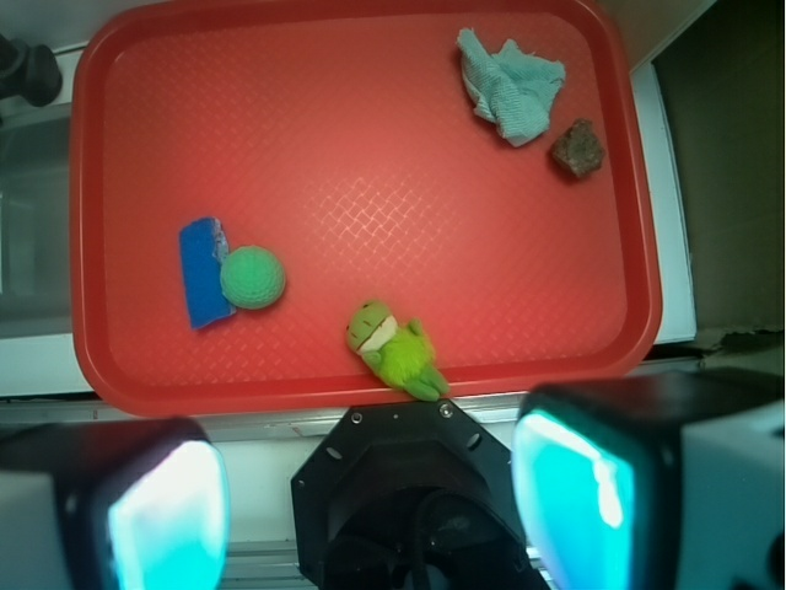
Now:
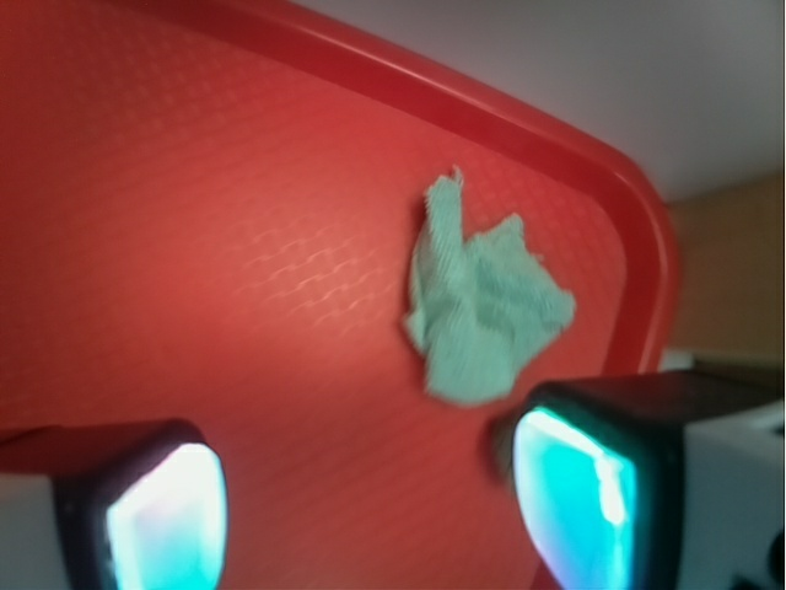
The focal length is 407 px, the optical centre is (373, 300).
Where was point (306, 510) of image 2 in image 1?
[467, 235]
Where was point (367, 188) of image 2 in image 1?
[423, 60]
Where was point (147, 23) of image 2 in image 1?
[269, 29]
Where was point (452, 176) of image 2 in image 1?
[465, 34]
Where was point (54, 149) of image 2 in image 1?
[255, 109]
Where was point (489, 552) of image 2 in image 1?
[581, 225]
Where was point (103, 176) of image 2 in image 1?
[288, 111]
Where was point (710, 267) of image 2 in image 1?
[626, 12]
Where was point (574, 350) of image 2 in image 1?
[577, 98]
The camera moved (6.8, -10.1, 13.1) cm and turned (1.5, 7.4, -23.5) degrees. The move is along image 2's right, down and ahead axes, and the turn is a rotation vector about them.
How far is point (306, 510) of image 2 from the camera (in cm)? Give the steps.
Match in image 1: (467, 235)
Lens distortion: small
Without the rotation = (467, 235) rotated by (-1.5, -7.4, 23.5) degrees = (430, 278)
Shift in y = 278 − 510 = -232 px
Pixels from centre = 278 − 300 = -22 px
Depth = (focal length × move down − pixels from centre × move ahead) / shift = (407 × (-10.1) − (-22) × 13.1) / (-232) = (-4110.7 − (-288.2)) / (-232) = -3822.5 / (-232) = 16.5 cm
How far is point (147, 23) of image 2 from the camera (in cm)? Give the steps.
Match in image 1: (269, 29)
Lens distortion: too large to triangulate
Estimated depth ≈ 16.2 cm
